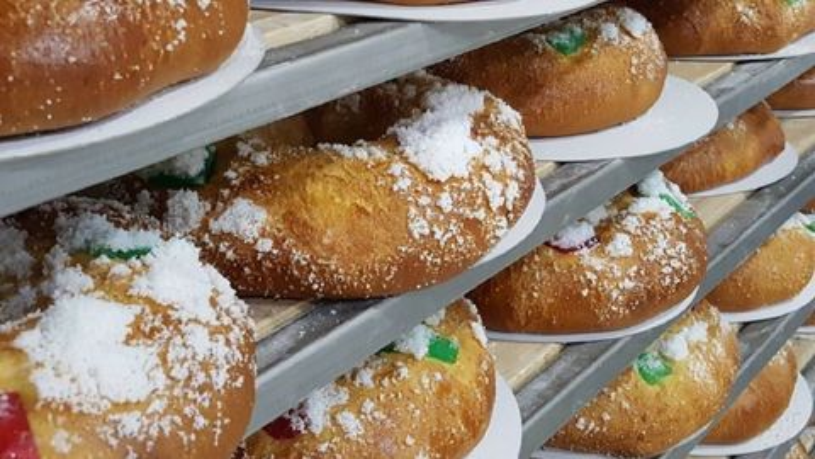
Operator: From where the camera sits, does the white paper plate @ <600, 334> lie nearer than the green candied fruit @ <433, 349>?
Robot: No
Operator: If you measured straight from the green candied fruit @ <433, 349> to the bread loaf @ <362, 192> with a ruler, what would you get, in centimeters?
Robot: 16.4 centimeters
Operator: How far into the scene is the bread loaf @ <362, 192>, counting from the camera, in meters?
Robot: 1.413 meters
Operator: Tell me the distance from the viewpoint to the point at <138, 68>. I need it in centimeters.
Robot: 110.8 centimeters
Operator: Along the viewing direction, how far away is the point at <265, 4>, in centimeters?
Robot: 134.1 centimeters
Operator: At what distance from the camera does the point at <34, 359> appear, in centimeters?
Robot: 114.5 centimeters
